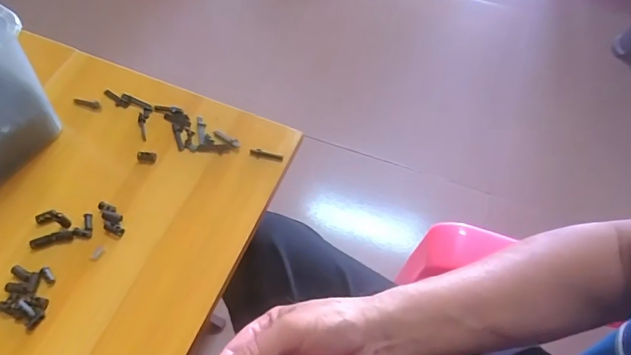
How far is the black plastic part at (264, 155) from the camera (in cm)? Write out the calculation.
Endpoints: (249, 151), (283, 157)
True size ≈ 3.6 cm
Size in pixels = sqrt((283 - 249)^2 + (157 - 151)^2) = 35 px
Focal length ≈ 460 px
Distance from the camera = focal length * true size / size in pixels = 460 * 3.6 / 35 = 47.3 cm
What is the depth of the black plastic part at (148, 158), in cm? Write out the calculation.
Endpoints: (136, 156), (157, 158)
True size ≈ 2.1 cm
Size in pixels = sqrt((157 - 136)^2 + (158 - 156)^2) = 21 px
Distance from the camera = focal length * true size / size in pixels = 460 * 2.1 / 21 = 46.0 cm
